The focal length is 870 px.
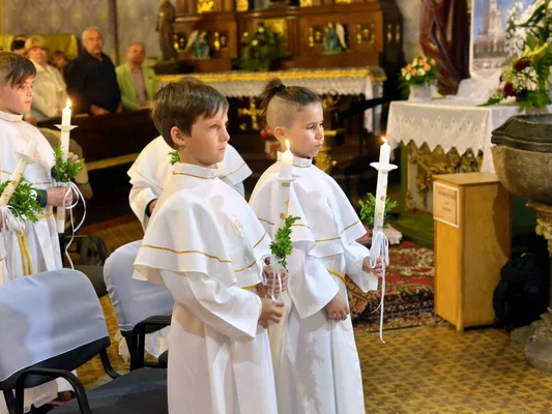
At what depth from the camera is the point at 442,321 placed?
5.43 metres

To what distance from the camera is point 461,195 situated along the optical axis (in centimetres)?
512

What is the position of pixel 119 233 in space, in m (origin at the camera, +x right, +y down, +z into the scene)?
(-1.50, 0.25, 8.37)

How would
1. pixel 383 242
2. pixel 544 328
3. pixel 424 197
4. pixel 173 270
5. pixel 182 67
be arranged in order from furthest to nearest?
pixel 182 67 → pixel 424 197 → pixel 544 328 → pixel 383 242 → pixel 173 270

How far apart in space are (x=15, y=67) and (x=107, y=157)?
5.13m

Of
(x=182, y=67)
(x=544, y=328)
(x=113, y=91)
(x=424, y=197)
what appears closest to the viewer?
(x=544, y=328)

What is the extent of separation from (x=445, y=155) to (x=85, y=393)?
179 inches

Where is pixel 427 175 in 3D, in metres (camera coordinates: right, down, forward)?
(1.23, -0.26, 7.08)

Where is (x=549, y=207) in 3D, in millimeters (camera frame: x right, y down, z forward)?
(1438, 3, 4581)

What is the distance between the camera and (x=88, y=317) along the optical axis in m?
3.18

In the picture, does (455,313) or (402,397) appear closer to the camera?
(402,397)

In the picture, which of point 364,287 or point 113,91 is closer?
point 364,287

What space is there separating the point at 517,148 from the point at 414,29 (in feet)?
20.7

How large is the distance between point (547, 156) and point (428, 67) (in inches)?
116

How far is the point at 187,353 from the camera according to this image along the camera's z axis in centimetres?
262

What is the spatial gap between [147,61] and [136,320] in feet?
33.6

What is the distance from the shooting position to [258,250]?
8.86 ft

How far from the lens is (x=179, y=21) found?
1174 cm

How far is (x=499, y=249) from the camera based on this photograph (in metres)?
5.23

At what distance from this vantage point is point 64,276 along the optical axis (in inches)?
125

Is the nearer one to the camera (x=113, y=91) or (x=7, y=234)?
(x=7, y=234)

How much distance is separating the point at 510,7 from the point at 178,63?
5.53 metres

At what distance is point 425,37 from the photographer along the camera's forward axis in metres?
8.34
